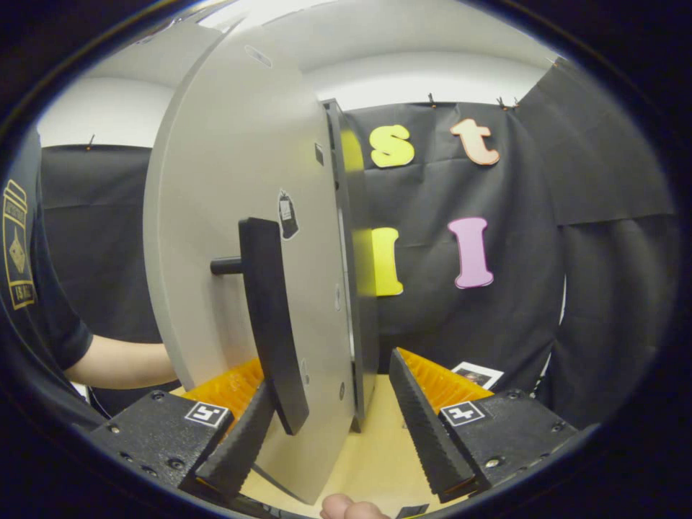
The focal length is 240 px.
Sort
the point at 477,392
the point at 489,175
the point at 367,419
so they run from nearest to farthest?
the point at 477,392 < the point at 367,419 < the point at 489,175

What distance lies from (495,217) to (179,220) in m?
0.886

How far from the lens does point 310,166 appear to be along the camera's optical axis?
0.895ft

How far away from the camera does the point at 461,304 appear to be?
0.740 metres

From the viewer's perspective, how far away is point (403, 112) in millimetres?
808

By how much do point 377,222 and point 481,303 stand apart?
0.516 m

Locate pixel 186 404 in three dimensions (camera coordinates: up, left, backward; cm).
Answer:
(-6.6, 6.3, -5.7)

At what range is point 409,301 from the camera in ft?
2.618

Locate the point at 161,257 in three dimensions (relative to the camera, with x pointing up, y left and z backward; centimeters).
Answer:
(0.2, 8.3, -8.0)

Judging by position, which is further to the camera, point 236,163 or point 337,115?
point 337,115

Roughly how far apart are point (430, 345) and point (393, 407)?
0.315 metres

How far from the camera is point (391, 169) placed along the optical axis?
2.734ft

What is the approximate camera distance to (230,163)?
12.9 centimetres

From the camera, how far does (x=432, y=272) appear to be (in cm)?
77.9

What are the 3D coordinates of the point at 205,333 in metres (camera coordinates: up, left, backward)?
(-0.045, 0.075, -0.101)

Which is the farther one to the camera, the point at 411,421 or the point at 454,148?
the point at 454,148

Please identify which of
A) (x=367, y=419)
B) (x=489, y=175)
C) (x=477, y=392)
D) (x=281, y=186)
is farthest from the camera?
(x=489, y=175)

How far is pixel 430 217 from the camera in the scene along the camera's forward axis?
0.786 m

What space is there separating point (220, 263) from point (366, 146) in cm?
94.2

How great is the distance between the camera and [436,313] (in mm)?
768

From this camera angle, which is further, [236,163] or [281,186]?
[281,186]

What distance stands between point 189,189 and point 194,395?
0.390 feet

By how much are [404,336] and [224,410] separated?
82.7 cm
